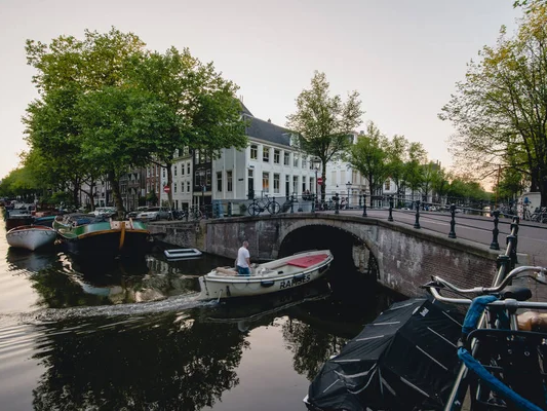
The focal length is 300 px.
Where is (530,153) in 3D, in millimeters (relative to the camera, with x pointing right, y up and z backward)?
(15929, 3213, -18446)

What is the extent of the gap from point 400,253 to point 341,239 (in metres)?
9.71

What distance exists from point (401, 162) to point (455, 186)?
23247 mm

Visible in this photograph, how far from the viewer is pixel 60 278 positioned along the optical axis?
49.0ft

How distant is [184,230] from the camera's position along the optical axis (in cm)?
2378

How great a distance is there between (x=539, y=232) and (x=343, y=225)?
7.77m

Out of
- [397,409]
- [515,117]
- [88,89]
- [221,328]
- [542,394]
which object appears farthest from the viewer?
[88,89]

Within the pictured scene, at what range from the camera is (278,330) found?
932 centimetres

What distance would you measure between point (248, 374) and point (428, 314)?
4.10 meters

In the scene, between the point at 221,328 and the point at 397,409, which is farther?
the point at 221,328

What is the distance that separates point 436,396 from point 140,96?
2321cm

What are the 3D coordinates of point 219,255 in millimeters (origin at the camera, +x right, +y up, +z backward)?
(-3725, -3432, -21058)

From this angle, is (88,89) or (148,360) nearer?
(148,360)

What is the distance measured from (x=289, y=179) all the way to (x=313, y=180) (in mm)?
5190

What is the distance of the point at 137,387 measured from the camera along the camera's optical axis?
6148 mm

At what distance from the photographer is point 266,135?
3560cm

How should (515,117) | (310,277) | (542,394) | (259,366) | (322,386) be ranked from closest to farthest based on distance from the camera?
(542,394) → (322,386) → (259,366) → (310,277) → (515,117)

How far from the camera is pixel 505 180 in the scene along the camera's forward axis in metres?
40.0

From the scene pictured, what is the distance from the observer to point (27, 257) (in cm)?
2045

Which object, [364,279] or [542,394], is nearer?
[542,394]

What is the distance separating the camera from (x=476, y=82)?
18657 millimetres

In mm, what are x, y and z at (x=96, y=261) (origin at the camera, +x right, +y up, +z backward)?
(-11107, -3528, -19471)

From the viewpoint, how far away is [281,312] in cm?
1078
